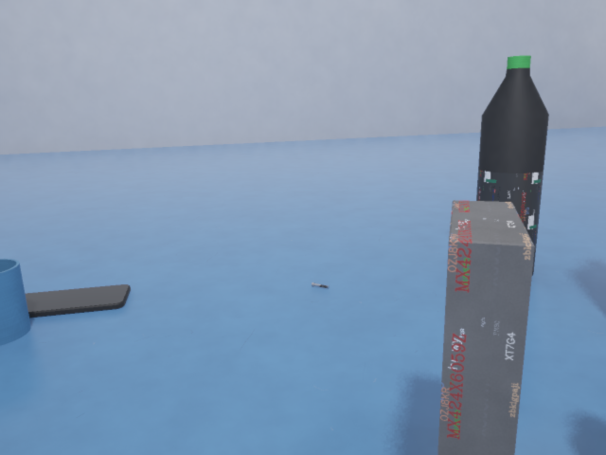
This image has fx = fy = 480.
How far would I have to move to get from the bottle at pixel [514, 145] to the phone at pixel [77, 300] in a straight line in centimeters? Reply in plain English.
Measured in 3D, the distance from the bottle at pixel [514, 145] to the phone at pixel [77, 300] is 62.5 cm.
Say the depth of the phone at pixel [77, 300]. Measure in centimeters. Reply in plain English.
Measured from the camera, the phone at pixel [77, 300] is 63.6 cm away.
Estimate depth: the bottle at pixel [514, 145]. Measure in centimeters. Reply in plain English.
From the viewpoint of this photo, the bottle at pixel [514, 145] is 65.0 cm away.
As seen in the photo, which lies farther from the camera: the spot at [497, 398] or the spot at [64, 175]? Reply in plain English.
Between the spot at [497, 398] and the spot at [64, 175], the more distant from the lens is the spot at [64, 175].
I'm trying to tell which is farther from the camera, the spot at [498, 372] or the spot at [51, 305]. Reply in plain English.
Of the spot at [498, 372] and the spot at [51, 305], the more distant from the viewpoint is the spot at [51, 305].
